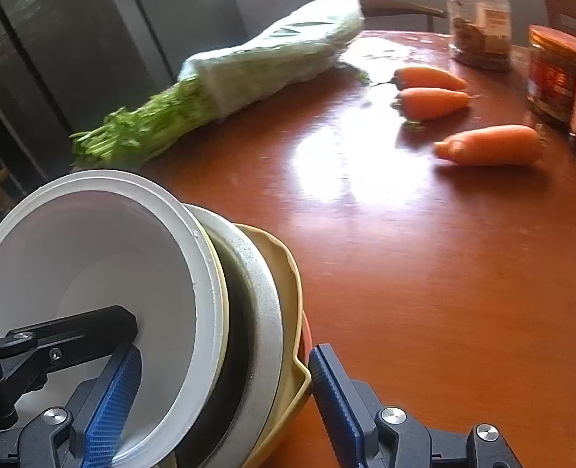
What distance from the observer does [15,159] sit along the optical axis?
1.176 m

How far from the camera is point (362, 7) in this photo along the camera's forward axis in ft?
3.291

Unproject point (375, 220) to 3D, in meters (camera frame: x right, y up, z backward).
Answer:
(0.058, 0.009, -0.219)

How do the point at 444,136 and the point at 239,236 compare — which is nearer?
the point at 239,236

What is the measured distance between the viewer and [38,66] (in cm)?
78.2

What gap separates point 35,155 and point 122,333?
1.578m

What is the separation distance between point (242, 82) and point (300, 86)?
95 millimetres

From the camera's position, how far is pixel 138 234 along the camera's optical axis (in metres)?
0.118

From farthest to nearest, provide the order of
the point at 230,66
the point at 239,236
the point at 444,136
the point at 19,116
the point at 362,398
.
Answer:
the point at 19,116 → the point at 230,66 → the point at 444,136 → the point at 239,236 → the point at 362,398

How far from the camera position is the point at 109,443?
6.7cm

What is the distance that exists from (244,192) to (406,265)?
5.46 inches

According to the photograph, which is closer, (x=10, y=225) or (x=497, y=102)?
(x=10, y=225)

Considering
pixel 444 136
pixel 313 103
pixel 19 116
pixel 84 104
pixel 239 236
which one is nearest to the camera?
pixel 239 236

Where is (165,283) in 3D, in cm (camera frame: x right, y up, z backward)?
(-4.6, -1.9, -11.9)

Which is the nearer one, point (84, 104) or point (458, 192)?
point (458, 192)

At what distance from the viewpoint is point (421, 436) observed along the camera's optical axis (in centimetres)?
6.7

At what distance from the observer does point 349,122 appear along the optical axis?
0.314 meters

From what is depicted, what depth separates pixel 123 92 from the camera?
817 mm

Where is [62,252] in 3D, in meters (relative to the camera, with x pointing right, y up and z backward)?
(-0.092, -0.006, -0.116)

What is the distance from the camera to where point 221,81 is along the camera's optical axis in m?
0.313

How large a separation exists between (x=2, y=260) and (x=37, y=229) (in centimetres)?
2.0

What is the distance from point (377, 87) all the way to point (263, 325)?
351 mm

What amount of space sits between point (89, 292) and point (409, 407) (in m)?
0.154
